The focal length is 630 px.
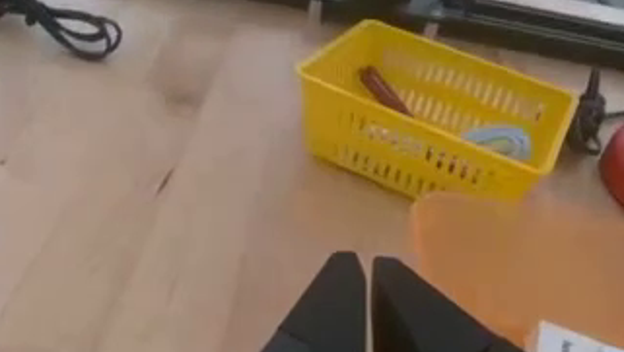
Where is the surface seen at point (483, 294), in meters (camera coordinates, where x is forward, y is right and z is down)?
(0.300, 0.082, 0.057)

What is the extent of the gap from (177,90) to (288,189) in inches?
4.89

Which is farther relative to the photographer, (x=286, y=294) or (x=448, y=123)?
(x=448, y=123)

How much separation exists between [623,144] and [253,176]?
0.841 feet

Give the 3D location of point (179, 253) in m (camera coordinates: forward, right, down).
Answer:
(0.315, -0.066, 0.039)

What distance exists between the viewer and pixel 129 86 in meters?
0.434

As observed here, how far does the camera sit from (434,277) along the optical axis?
29.2 centimetres

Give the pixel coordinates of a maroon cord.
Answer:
(380, 90)

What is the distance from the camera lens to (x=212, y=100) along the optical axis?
43.8cm

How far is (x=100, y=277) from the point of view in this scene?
29.4 centimetres

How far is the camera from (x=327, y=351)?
7.2cm

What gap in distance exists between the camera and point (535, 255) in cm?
29.0

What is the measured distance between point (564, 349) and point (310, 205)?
15.5 cm

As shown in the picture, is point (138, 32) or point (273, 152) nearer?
point (273, 152)

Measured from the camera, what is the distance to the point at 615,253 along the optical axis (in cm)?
28.9

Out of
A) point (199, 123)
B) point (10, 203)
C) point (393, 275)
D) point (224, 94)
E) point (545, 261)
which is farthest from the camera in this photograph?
point (224, 94)

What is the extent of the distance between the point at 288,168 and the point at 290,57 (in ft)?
0.498

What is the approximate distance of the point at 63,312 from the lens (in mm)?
274
